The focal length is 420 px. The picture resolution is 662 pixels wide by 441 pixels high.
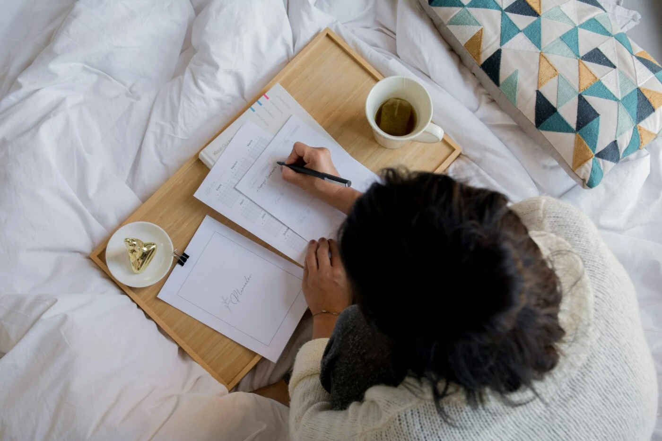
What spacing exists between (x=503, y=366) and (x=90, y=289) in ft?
2.27

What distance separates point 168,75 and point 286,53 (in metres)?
0.27

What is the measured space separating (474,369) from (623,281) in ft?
0.92

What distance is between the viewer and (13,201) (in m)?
0.72

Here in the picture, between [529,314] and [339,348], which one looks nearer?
[529,314]

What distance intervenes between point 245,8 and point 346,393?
75 cm

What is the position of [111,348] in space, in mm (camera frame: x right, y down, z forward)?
(-368, 214, 705)

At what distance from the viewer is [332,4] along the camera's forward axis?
3.10 feet

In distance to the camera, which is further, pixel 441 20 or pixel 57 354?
pixel 441 20

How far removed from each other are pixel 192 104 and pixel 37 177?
0.99 ft

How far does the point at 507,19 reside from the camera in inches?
32.8

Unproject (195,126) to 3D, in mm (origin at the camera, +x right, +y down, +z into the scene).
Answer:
(-270, -188, 840)

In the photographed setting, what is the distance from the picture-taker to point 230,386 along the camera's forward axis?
2.52ft

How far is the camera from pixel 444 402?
0.45m

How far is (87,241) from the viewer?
773mm

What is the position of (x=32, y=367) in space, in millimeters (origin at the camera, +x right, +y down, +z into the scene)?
(-474, 234, 666)

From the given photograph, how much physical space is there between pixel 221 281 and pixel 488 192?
525 mm

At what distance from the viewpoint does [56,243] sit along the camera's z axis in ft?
2.46

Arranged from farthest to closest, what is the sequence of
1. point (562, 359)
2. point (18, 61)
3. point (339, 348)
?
point (18, 61), point (339, 348), point (562, 359)

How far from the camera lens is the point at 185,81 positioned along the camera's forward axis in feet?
2.77

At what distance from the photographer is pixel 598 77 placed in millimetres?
802

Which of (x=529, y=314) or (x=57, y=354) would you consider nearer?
(x=529, y=314)

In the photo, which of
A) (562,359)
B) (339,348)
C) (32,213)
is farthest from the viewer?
(32,213)
